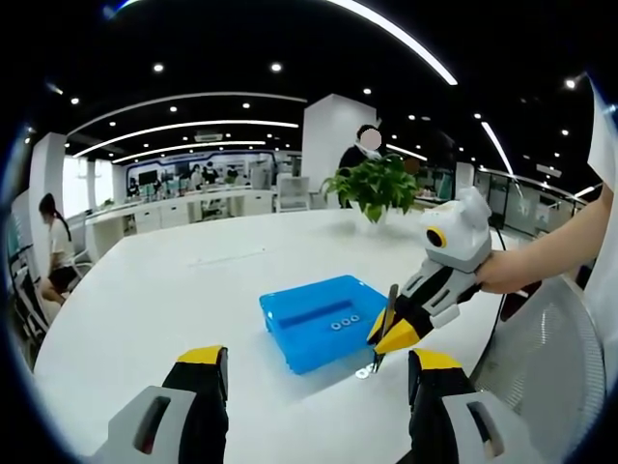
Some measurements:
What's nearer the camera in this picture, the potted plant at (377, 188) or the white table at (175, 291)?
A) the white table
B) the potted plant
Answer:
A) the white table
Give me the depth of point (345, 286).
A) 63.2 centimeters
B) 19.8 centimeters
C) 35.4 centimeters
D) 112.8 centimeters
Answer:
C) 35.4 centimeters
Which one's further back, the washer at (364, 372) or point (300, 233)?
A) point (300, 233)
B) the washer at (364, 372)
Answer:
A) point (300, 233)
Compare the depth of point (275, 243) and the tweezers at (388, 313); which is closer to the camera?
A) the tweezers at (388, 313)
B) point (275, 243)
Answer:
A) the tweezers at (388, 313)
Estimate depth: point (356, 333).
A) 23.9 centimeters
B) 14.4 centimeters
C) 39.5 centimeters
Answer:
A) 23.9 centimeters
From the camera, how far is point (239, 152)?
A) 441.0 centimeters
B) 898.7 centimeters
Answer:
A) 441.0 centimeters
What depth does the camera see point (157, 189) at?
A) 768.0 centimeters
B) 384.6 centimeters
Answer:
B) 384.6 centimeters
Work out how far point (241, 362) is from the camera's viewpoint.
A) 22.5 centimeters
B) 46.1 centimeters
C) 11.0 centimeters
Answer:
A) 22.5 centimeters
